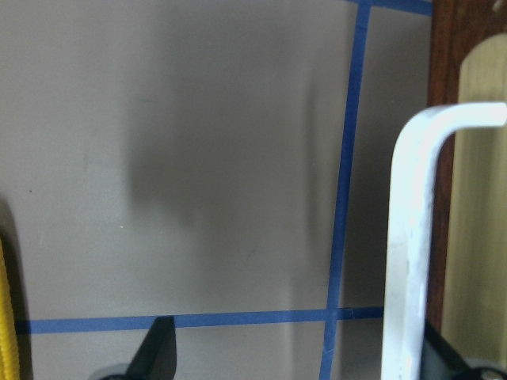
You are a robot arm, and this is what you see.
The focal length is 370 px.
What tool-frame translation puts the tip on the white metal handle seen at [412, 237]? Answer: Right by 4.5 cm, up by 4.3 cm, back by 2.0 cm
